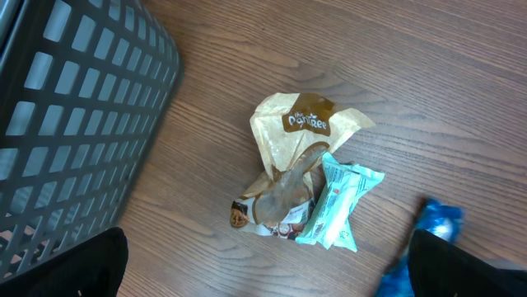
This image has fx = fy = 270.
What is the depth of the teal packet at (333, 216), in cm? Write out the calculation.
True size ≈ 11.2 cm
Opposite edges: (323, 246), (353, 165)
Size in pixels = √((353 - 323)² + (246 - 165)²) = 86 px
Depth = focal length × true size / size in pixels = 270 × 11.2 / 86 = 35.2 cm
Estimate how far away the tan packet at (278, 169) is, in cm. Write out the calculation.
True size ≈ 18.7 cm
Opposite edges: (238, 228), (327, 99)
Size in pixels = √((327 - 238)² + (228 - 99)²) = 157 px
Depth = focal length × true size / size in pixels = 270 × 18.7 / 157 = 32.2 cm
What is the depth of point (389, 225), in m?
0.37
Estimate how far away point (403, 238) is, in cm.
36.7
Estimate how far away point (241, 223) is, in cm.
32.1
